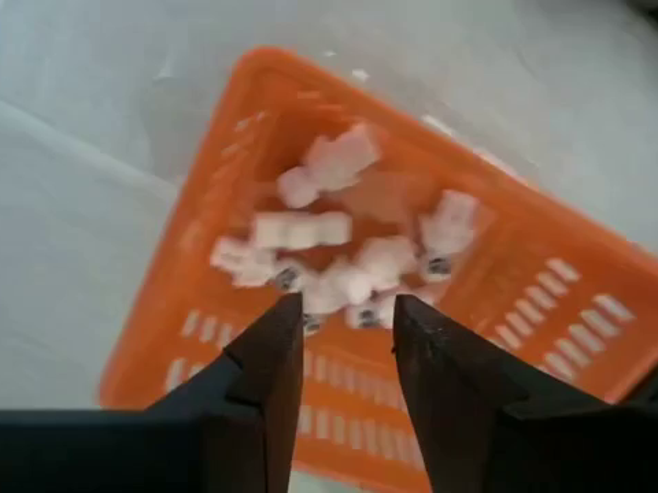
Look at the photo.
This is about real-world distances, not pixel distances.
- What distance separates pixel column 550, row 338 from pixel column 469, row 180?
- 70 mm
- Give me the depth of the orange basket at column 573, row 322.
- 167 mm
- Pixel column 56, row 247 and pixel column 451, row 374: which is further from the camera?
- pixel column 56, row 247
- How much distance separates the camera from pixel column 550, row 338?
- 173 mm
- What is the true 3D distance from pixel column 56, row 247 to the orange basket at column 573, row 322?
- 194 mm
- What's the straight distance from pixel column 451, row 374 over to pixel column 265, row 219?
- 93 mm
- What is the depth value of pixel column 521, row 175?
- 174 mm
